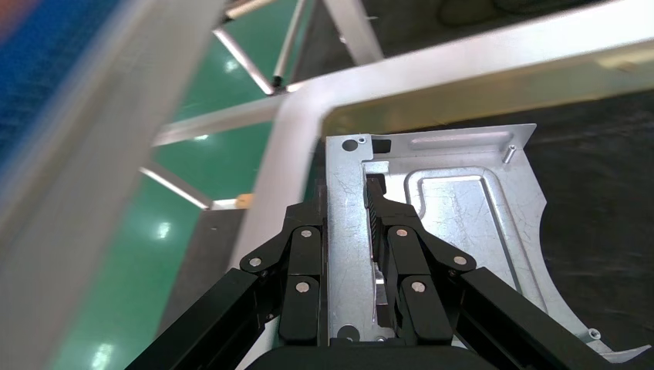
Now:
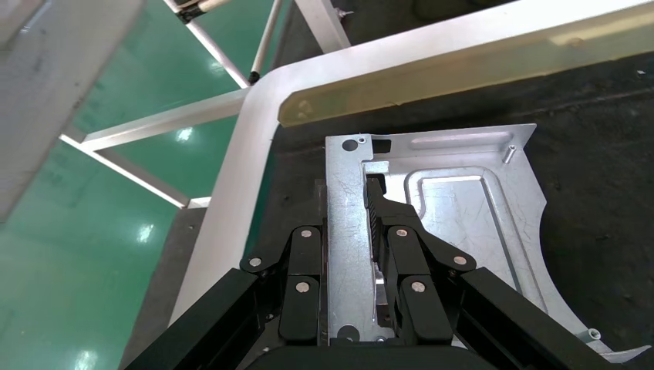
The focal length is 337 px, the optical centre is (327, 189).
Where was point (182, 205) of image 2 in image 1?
[205, 206]
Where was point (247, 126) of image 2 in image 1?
[283, 136]
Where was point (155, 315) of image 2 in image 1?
[179, 314]
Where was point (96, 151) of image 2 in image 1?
hidden
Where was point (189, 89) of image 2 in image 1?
[214, 93]
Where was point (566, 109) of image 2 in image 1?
[616, 134]
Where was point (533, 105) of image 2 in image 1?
[581, 129]
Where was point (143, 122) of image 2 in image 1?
[173, 127]
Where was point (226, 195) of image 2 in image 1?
[263, 204]
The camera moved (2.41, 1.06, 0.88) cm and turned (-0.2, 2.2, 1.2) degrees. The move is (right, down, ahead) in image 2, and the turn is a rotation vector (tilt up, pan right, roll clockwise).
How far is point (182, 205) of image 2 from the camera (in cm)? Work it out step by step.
In image 1: (205, 206)
Lens distortion: small
Corrected for the turn = (205, 206) rotated by (0.2, -2.2, -1.2) degrees = (191, 208)
Parallax in x = 191 − 182 = 9 px, too small to triangulate
Depth by eye ≈ 100.6 cm
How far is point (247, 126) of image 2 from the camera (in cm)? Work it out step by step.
In image 1: (283, 136)
Lens distortion: small
Corrected for the turn = (283, 136) rotated by (0.2, -2.2, -1.2) degrees = (269, 136)
Parallax in x = 269 − 247 = 22 px
Pixels from centre = 269 − 327 = -58 px
Depth = (focal length × move right − pixels from centre × move ahead) / parallax = (337 × 2.41 − (-58) × 0.88) / 22 = (812.17 − (-51.04)) / 22 = 863.21 / 22 = 39.2 cm
